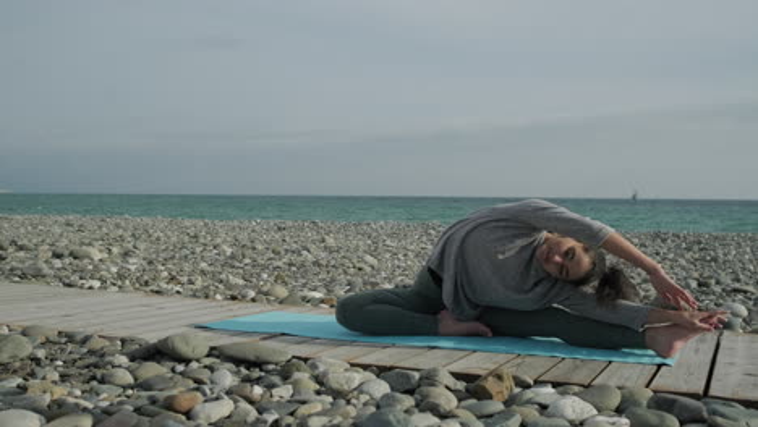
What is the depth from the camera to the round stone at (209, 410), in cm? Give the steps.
Edges: (189, 415), (235, 406)
Physical size across the line of sight ~ 16.6 cm
Size in the image = sqrt((235 - 189)**2 + (415 - 406)**2) = 47 px
Focal length ~ 740 px
Distance from the camera = focal length * physical size / size in the image = 740 * 16.6 / 47 = 261.4 cm
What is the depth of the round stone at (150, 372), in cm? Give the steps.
Edges: (133, 377), (167, 368)
Physical size across the line of sight ~ 15.3 cm
Size in the image = sqrt((167 - 133)**2 + (377 - 368)**2) = 35 px
Distance from the camera = focal length * physical size / size in the image = 740 * 15.3 / 35 = 323.5 cm
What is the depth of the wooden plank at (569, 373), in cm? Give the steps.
Edges: (539, 380), (608, 363)
Physical size across the line of sight ~ 31.2 cm
Size in the image = sqrt((608 - 539)**2 + (380 - 363)**2) = 71 px
Distance from the camera = focal length * physical size / size in the image = 740 * 31.2 / 71 = 325.2 cm
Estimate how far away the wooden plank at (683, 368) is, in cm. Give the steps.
Edges: (706, 332), (689, 394)
Physical size across the line of sight ~ 28.3 cm
Size in the image = sqrt((706 - 689)**2 + (394 - 332)**2) = 64 px
Distance from the camera = focal length * physical size / size in the image = 740 * 28.3 / 64 = 327.2 cm
